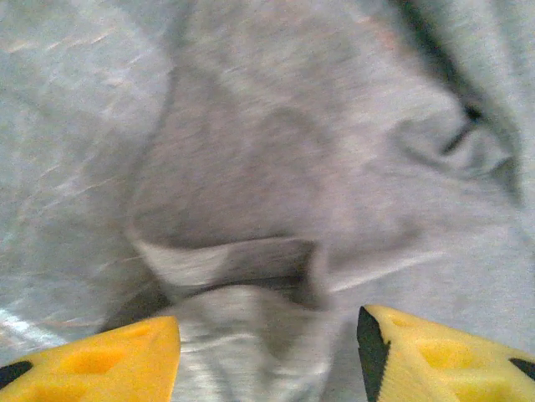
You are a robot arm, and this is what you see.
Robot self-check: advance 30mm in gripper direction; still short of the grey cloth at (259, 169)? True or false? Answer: True.
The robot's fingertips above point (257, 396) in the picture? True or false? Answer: True.
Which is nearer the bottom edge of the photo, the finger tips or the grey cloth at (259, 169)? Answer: The finger tips.
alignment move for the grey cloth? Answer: Left 4mm, up 20mm.
